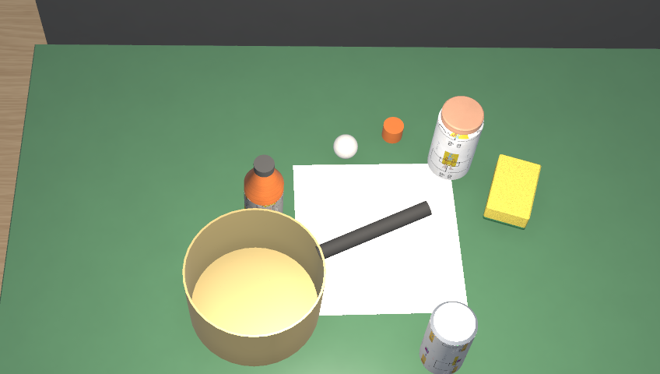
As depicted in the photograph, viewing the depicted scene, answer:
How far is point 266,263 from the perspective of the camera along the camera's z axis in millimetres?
1580

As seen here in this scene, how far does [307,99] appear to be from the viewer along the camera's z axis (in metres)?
1.748

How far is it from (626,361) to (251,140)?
677mm

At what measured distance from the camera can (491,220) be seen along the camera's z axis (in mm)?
1645

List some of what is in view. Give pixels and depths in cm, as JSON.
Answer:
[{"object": "bottle", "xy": [264, 185], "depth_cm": 149.3}, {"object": "can", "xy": [448, 337], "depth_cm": 140.8}]

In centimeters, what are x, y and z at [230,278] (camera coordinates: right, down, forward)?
(-14.9, 13.8, 156.4)

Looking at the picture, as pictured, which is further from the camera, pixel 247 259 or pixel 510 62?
pixel 510 62

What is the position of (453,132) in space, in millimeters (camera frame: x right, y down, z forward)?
(186, -83, 1568)

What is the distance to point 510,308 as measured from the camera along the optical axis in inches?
61.83

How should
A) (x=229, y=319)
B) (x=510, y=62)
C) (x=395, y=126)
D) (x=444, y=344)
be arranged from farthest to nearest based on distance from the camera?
(x=510, y=62)
(x=395, y=126)
(x=229, y=319)
(x=444, y=344)

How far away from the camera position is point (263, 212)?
4.935 ft

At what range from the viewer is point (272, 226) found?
1.534m

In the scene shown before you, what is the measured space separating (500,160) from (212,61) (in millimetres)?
516

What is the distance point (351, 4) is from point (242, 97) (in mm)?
286

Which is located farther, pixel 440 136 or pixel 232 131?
pixel 232 131

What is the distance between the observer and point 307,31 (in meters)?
1.929

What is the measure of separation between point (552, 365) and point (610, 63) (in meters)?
0.589

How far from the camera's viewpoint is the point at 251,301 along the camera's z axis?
1547 millimetres
